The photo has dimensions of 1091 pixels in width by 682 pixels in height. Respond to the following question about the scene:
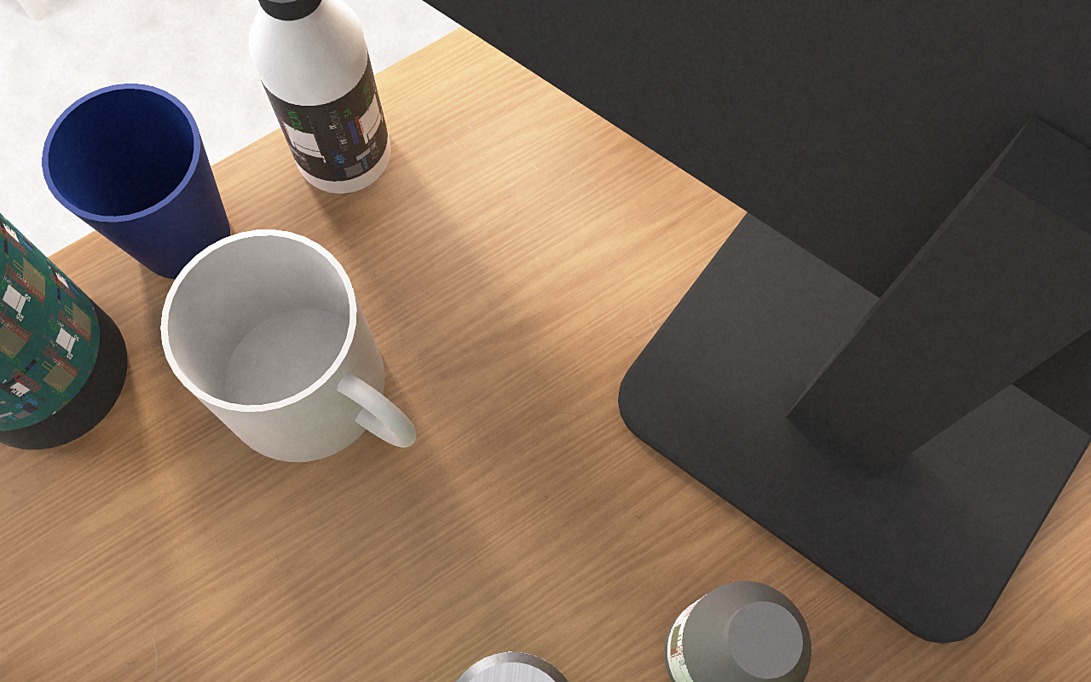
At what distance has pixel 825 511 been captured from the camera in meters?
0.552

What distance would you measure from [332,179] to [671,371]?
0.218 metres

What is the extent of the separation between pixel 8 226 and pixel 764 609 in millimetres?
360

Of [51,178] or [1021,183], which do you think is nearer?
[1021,183]

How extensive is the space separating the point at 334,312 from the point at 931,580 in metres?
0.343

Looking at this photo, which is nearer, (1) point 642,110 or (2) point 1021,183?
(2) point 1021,183

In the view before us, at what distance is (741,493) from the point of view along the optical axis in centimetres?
55.5

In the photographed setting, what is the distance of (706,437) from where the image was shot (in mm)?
564

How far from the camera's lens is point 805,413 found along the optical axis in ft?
1.797

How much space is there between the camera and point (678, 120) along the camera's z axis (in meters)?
0.453

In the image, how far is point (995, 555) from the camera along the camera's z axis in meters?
0.546

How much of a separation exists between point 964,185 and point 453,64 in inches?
14.31

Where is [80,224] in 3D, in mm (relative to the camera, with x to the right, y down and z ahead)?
(-631, -158, 1452)

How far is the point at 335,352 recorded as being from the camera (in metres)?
0.584

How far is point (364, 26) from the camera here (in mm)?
1562

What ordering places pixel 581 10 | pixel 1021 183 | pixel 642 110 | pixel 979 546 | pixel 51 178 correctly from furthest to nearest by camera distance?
1. pixel 979 546
2. pixel 51 178
3. pixel 642 110
4. pixel 581 10
5. pixel 1021 183

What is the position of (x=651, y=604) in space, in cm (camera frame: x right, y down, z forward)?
(5.4, 13.5, 54.5)
